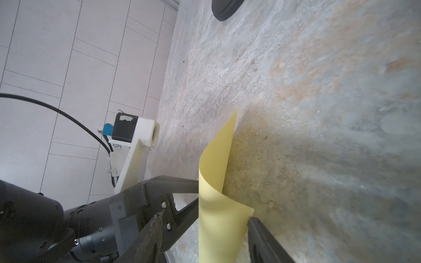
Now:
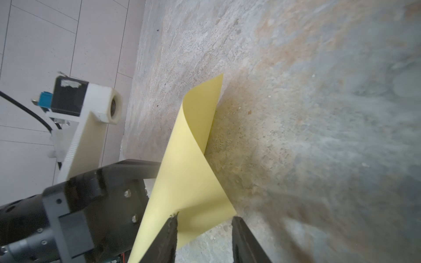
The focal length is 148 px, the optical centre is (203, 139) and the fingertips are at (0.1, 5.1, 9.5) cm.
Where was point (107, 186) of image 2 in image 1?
[150, 198]
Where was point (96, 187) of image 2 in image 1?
[142, 197]
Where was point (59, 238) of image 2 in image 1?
[118, 235]
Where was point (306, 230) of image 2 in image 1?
[317, 241]
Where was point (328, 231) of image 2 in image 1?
[335, 242]
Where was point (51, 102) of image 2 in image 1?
[112, 131]
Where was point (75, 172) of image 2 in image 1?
[126, 185]
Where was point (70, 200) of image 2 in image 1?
[126, 207]
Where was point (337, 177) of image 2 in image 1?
[341, 196]
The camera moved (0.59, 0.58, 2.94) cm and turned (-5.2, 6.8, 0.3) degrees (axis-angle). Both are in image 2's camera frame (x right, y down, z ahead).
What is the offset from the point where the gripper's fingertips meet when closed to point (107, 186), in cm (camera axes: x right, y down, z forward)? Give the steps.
Match in image 1: (150, 198)
Lens distortion: small
With the camera's turn undone = (150, 198) rotated by (5.2, -6.8, -0.3) degrees = (132, 186)
Disparity in x = 132 − 107 = 25 px
Pixels from centre = 132 − 203 = -71 px
Depth = (focal length × move right − pixels from centre × move ahead) ÷ disparity = (148 × 0.59 − (-71) × 2.94) ÷ 25 = (87.32 − (-208.74)) ÷ 25 = 296.06 ÷ 25 = 11.8 cm
Right of the camera ≈ -7.7 cm
Down from the camera ≈ 3.5 cm
Offset = (right, down, depth) − fingertips = (-7.7, 3.5, 11.8) − (0.1, 5.1, 9.5) = (-7.8, -1.6, 2.3) cm
Between the fingers? no
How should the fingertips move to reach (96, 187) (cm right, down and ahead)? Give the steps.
Match in image 1: (142, 197)
Lens distortion: small
With the camera's turn undone = (142, 197) rotated by (5.2, -6.8, -0.3) degrees = (123, 185)
Disparity in x = 123 − 96 = 27 px
Pixels from centre = 123 − 203 = -80 px
Depth = (focal length × move right − pixels from centre × move ahead) ÷ disparity = (148 × 0.59 − (-80) × 2.94) ÷ 27 = (87.32 − (-235.2)) ÷ 27 = 322.52 ÷ 27 = 11.9 cm
Right of the camera ≈ -8.7 cm
Down from the camera ≈ 3.6 cm
Offset = (right, down, depth) − fingertips = (-8.7, 3.6, 11.9) − (0.1, 5.1, 9.5) = (-8.8, -1.5, 2.4) cm
Between the fingers? no
